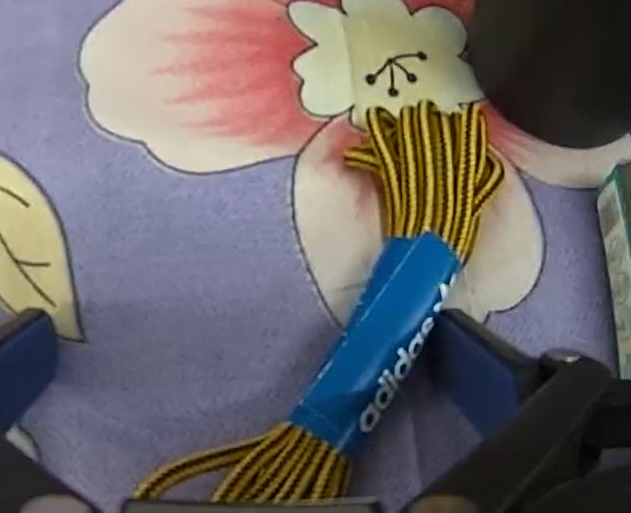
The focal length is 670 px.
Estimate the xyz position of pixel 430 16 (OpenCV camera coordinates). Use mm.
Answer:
(38, -75, 199)

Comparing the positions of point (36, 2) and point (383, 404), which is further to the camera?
point (36, 2)

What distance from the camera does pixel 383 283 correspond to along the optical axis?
14.1cm

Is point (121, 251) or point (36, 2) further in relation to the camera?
point (36, 2)

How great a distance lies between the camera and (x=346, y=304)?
6.17 inches

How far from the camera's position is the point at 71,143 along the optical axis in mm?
167

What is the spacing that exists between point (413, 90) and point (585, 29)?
56 mm

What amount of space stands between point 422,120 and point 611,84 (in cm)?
5.3

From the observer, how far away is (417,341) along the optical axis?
0.452 ft

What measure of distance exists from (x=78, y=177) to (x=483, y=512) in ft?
0.442

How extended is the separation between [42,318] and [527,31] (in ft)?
0.443

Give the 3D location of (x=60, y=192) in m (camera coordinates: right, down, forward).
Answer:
(-0.065, -0.015, 0.161)

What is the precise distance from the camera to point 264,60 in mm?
182

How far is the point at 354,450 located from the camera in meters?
0.131

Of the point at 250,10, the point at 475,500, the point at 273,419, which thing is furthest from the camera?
the point at 250,10

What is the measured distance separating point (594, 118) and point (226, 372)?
0.394ft

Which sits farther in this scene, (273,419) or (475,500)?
(273,419)

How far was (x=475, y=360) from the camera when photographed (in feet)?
0.395

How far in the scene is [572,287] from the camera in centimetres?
16.4

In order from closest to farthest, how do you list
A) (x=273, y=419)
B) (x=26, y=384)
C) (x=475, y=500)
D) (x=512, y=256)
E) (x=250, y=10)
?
(x=475, y=500) → (x=26, y=384) → (x=273, y=419) → (x=512, y=256) → (x=250, y=10)

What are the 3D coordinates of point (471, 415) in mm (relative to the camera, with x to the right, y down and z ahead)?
(30, 31, 123)

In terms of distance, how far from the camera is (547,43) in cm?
15.6

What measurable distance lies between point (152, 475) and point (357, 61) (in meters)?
0.125
